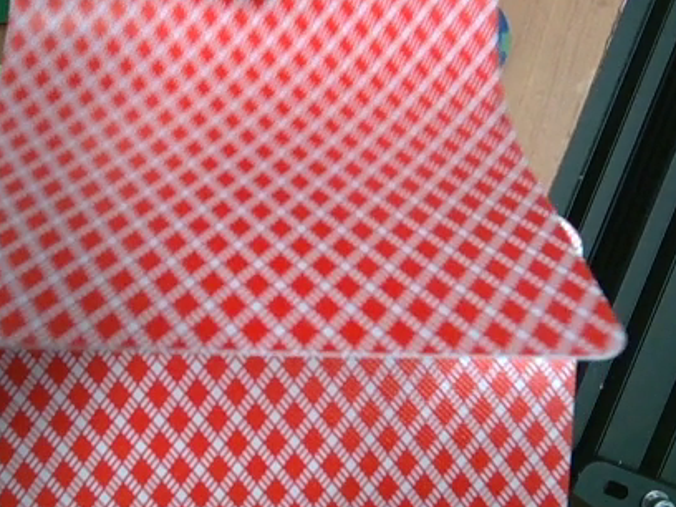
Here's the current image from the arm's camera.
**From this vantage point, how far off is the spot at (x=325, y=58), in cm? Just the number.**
8.2

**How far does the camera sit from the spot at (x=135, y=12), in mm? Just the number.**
78

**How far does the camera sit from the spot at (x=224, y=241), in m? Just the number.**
0.063

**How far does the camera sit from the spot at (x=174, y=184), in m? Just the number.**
0.067

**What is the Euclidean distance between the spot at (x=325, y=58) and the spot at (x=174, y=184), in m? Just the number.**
0.027

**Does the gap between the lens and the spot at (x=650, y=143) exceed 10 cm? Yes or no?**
yes

